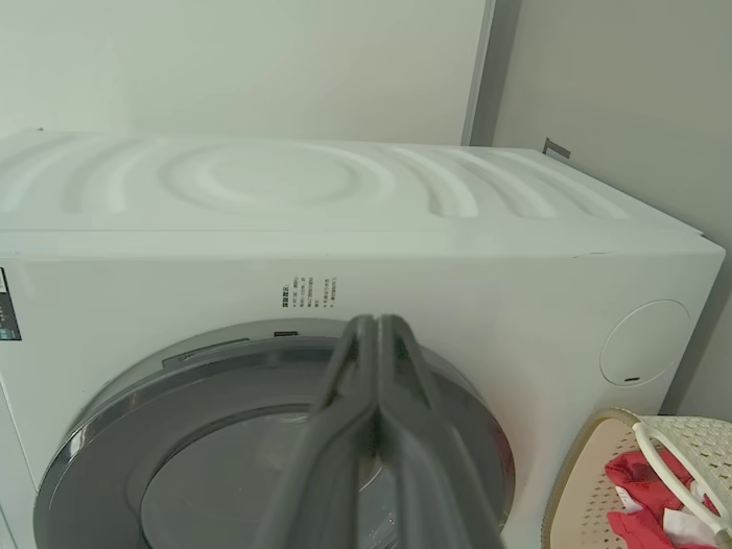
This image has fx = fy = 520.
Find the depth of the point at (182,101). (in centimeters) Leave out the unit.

90.8

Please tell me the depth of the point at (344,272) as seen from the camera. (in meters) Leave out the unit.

0.429

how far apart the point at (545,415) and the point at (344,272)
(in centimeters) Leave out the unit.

26.6

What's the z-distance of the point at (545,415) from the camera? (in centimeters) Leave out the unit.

51.8

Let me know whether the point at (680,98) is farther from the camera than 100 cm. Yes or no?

no

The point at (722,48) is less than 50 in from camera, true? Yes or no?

yes

